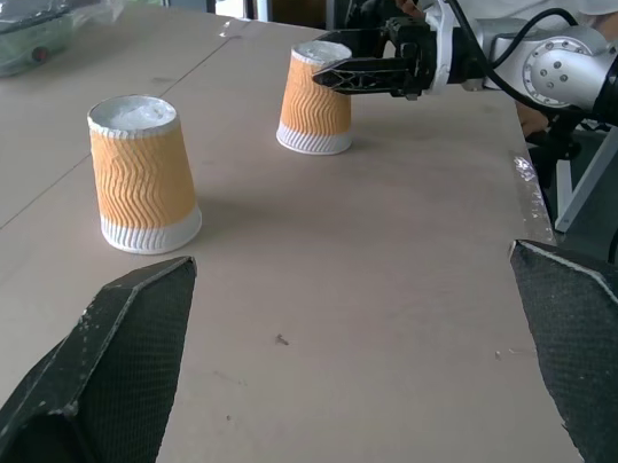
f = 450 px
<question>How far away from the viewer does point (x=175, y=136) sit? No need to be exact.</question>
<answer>11 inches</answer>
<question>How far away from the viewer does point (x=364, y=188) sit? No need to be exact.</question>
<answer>15 inches</answer>
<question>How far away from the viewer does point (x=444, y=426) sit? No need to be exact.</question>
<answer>9 inches</answer>
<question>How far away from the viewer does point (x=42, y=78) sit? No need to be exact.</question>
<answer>20 inches</answer>
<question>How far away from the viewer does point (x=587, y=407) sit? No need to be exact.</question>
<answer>3 inches</answer>
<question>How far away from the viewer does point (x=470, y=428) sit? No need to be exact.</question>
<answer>9 inches</answer>
